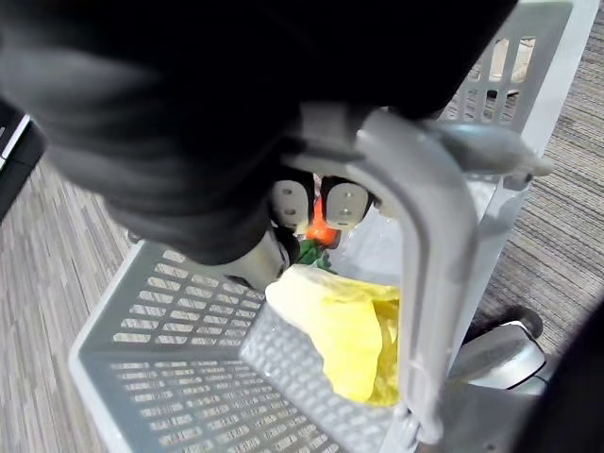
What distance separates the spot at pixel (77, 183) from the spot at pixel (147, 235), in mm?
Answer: 18 millimeters
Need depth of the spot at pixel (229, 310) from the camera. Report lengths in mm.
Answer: 360 millimeters
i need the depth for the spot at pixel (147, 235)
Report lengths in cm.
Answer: 7.0 centimeters
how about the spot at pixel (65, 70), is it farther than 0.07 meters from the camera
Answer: No
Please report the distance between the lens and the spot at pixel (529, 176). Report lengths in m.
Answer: 0.105 meters
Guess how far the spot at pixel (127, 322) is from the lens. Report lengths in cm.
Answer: 28.9 centimeters
